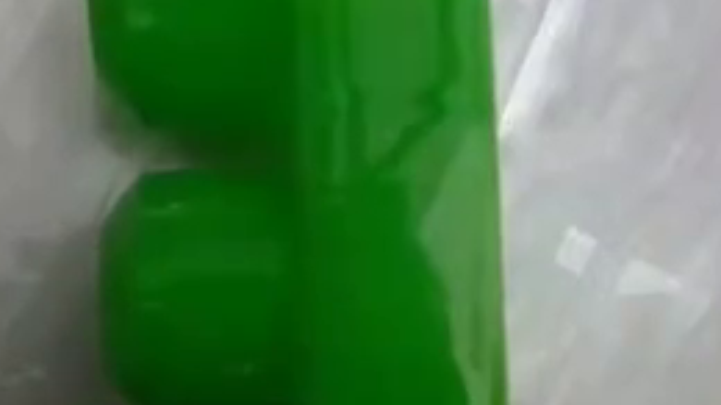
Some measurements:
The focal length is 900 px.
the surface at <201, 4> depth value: 3.5 in
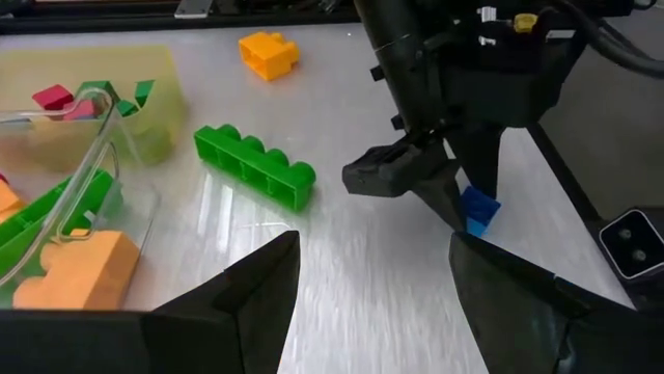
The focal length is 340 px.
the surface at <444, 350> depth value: 9.4 in
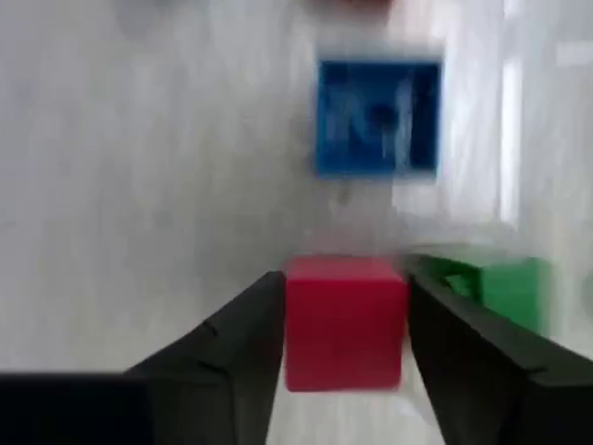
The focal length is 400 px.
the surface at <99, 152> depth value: 5.0 in
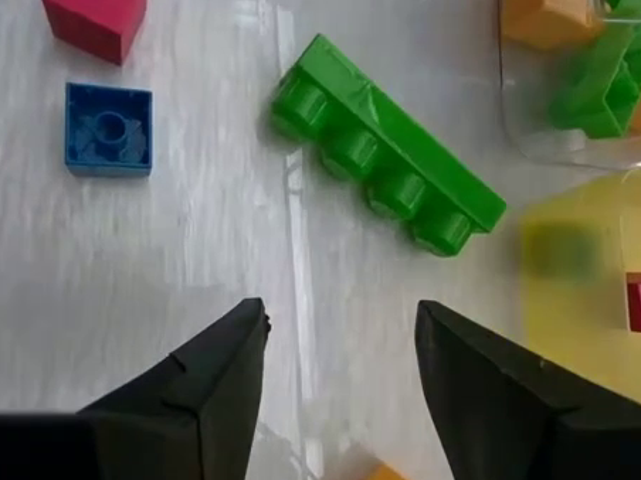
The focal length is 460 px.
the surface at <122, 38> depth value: 7.1 in
